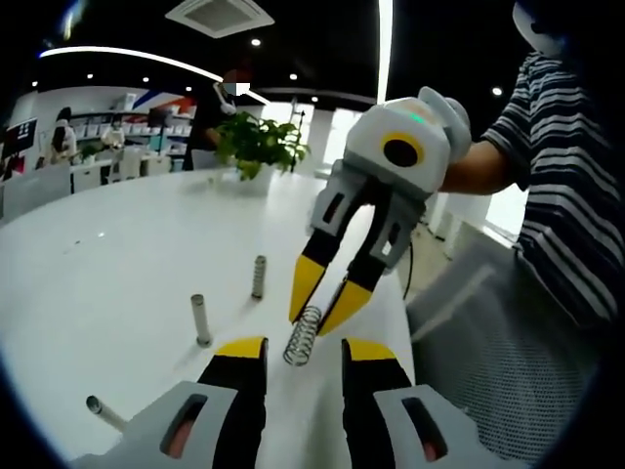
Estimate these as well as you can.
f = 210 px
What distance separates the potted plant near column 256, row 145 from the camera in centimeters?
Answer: 68.6
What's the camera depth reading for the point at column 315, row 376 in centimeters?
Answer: 16.3
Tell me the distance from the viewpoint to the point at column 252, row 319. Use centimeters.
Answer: 21.6
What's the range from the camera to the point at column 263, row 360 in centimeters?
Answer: 8.3
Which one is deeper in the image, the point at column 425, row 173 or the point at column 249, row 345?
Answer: point at column 425, row 173
